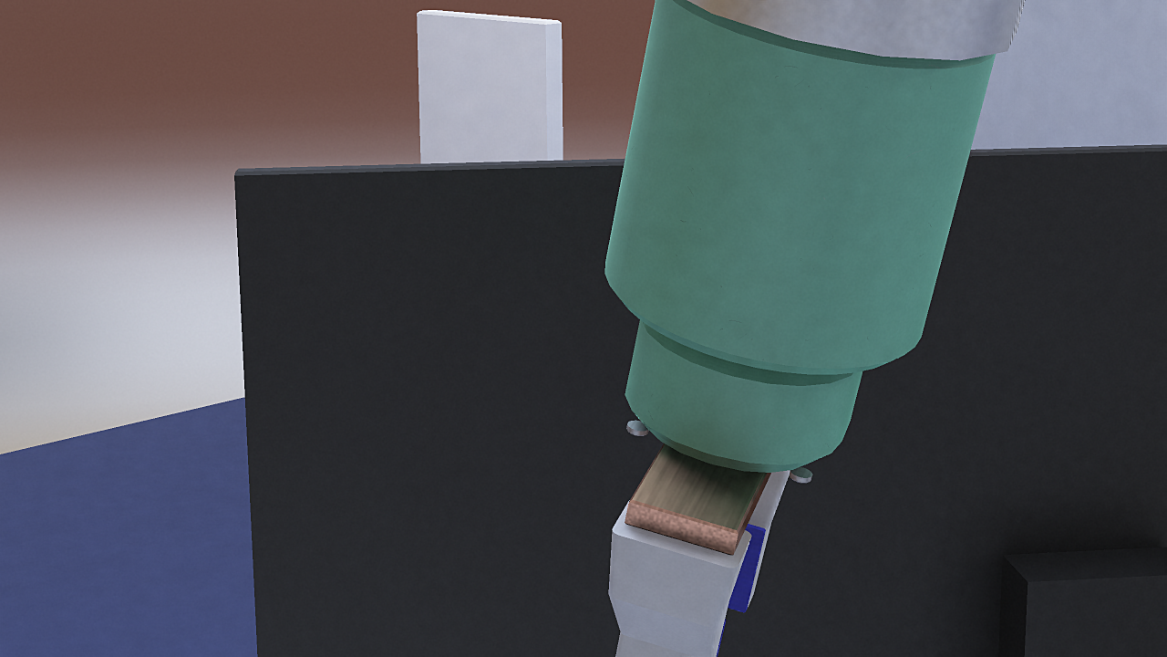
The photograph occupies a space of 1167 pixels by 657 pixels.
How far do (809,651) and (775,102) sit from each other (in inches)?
12.01

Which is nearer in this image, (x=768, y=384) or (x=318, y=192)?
(x=768, y=384)

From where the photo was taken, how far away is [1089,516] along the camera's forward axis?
66.6cm

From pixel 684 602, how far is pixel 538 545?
0.730ft

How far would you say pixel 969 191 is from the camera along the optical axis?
63.6 cm

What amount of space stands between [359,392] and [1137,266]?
0.247m

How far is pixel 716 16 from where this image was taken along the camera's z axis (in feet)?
1.329

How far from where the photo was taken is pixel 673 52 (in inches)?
16.35

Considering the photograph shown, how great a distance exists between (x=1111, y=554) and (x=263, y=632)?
0.272 metres

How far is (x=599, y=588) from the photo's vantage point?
0.652 metres

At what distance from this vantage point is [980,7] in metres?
0.397

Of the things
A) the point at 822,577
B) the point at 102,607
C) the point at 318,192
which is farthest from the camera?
the point at 102,607

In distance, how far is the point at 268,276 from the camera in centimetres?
61.7

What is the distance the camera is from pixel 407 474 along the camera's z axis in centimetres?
63.6

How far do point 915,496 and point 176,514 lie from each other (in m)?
3.916

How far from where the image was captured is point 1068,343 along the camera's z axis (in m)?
0.651

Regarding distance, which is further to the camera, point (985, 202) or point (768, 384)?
point (985, 202)

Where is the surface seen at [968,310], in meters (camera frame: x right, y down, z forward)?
(0.121, -0.006, 0.645)

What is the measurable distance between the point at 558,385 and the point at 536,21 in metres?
2.457

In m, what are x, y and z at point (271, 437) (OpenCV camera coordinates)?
(-0.095, 0.033, 0.628)

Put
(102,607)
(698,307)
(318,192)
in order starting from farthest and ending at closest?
(102,607) → (318,192) → (698,307)

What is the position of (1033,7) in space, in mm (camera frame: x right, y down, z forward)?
(999, -711, 4567)

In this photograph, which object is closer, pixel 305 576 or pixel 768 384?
pixel 768 384
